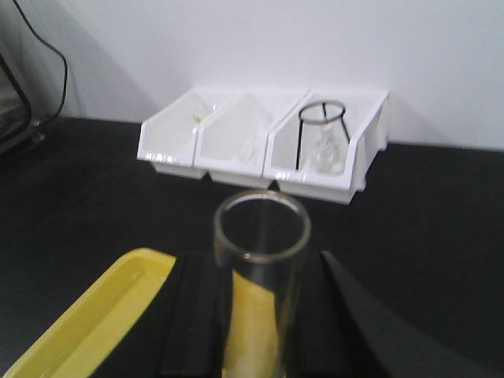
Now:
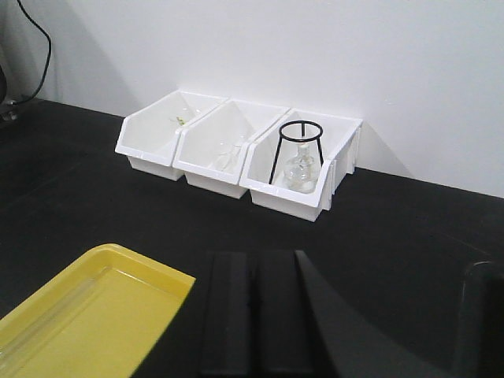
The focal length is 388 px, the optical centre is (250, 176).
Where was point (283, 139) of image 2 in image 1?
[304, 123]
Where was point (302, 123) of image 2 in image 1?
[323, 104]
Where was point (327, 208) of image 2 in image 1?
[361, 189]
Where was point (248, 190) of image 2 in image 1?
[274, 180]
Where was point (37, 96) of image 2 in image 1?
[60, 114]
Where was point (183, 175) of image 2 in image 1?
[206, 173]
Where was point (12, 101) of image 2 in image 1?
[38, 123]
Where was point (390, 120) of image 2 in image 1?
[417, 87]
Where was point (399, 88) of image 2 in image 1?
[423, 52]
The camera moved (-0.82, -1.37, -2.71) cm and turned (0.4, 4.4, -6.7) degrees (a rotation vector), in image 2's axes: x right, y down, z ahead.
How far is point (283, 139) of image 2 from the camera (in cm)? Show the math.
Match in image 1: (304, 123)
Lens distortion: small
With the camera's turn undone = (304, 123) rotated by (-0.4, -4.4, 6.7) degrees = (280, 131)
Parallax in y = 131 − 139 = -8 px, too small to triangulate
Depth ≈ 71.3 cm
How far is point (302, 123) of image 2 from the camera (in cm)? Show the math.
Match in image 1: (323, 104)
Lens distortion: small
With the camera's turn undone = (323, 104) rotated by (-0.4, -4.4, 6.7) degrees = (300, 115)
Parallax in y = 115 − 123 = -8 px, too small to triangulate
Depth ≈ 75.4 cm
